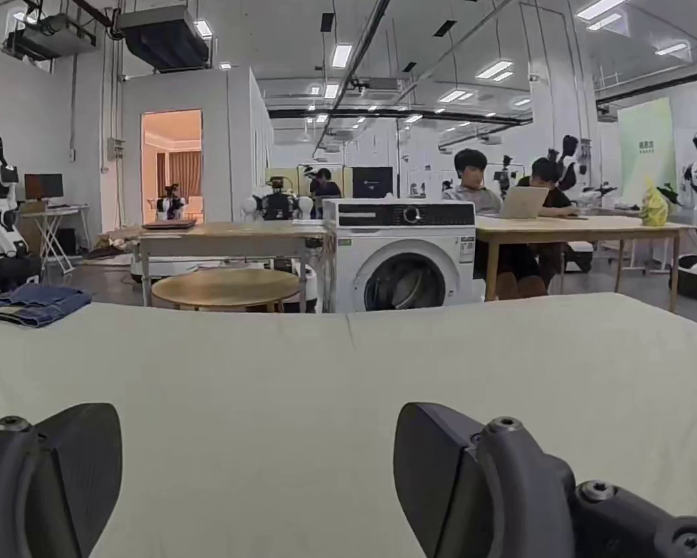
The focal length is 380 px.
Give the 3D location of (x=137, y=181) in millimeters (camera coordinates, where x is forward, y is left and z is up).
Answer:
(5566, 3552, 1646)

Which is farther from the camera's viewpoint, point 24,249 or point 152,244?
point 24,249

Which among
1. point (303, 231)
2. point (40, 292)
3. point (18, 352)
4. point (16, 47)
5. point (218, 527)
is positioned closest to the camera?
point (218, 527)

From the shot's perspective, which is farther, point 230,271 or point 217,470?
point 230,271

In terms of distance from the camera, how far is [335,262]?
1.473m

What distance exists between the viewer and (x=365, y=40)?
5.987 metres

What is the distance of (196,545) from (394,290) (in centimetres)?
138.3

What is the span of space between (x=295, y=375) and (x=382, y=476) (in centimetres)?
28.2

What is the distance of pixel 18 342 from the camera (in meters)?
0.576

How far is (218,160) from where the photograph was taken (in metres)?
5.803

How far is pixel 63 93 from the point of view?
432.4 cm

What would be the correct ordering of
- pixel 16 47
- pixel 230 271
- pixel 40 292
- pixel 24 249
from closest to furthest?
pixel 40 292 < pixel 230 271 < pixel 24 249 < pixel 16 47

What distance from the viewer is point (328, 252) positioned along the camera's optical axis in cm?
155.6

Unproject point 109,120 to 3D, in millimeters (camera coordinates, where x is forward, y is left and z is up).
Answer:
(4887, 3800, 2579)

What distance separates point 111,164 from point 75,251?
1.629m

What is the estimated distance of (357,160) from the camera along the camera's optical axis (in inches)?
315.59

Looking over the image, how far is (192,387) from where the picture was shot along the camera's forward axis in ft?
1.848

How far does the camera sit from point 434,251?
4.951 ft

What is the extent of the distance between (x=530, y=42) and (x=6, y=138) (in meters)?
8.775

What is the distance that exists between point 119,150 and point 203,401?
6392 mm

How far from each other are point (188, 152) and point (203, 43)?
6.579 ft

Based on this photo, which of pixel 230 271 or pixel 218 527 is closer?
pixel 218 527

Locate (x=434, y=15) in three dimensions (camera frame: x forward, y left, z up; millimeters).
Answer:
(7546, -2433, 6087)
